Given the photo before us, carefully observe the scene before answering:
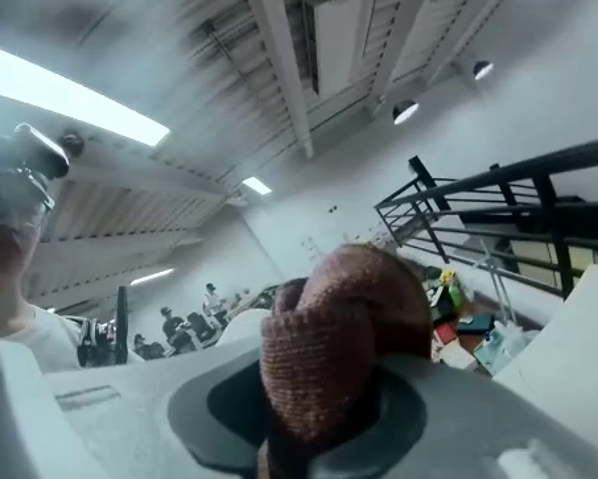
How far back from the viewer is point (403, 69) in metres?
3.202

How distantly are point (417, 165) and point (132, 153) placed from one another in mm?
4195

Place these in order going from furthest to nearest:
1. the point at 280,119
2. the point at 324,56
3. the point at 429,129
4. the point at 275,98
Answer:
the point at 429,129 > the point at 280,119 > the point at 275,98 > the point at 324,56

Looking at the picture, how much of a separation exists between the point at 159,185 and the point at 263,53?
5.932 ft

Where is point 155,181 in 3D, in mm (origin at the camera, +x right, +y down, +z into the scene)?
(-1597, -638, 1903)

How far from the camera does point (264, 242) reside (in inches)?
190.77

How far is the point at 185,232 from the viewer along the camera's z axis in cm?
454.4

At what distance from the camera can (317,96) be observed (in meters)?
2.859

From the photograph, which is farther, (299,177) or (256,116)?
(299,177)

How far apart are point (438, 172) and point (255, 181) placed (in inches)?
170.20

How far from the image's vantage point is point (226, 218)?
16.192 ft

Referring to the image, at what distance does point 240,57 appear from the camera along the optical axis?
1483mm

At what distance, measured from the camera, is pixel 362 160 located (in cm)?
444.0

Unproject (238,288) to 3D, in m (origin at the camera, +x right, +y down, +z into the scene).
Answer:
(-1.569, 1.266, 4.994)

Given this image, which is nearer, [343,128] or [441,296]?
[441,296]

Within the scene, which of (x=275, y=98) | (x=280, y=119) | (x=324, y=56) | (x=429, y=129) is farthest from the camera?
(x=429, y=129)

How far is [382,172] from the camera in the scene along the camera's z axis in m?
4.391

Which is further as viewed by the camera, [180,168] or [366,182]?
[366,182]

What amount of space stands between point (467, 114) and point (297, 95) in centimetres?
509.2

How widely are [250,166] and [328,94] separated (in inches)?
81.97

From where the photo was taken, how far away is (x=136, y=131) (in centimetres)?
96.8

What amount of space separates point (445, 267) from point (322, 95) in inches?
104.43

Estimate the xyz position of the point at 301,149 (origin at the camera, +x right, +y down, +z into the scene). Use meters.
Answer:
(0.059, -2.177, 4.592)
